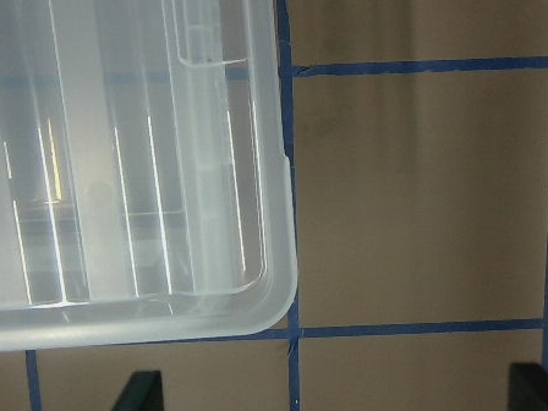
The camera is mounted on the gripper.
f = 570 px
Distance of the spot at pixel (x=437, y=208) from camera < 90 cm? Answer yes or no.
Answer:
yes
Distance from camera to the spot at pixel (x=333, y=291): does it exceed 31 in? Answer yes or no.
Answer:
no
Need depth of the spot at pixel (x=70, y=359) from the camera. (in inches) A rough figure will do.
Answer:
21 in
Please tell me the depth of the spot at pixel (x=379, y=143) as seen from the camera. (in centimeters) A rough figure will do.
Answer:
50 cm
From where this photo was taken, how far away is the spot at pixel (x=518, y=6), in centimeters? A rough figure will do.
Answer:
47 cm
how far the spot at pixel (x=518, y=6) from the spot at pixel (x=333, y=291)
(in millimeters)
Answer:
296 mm
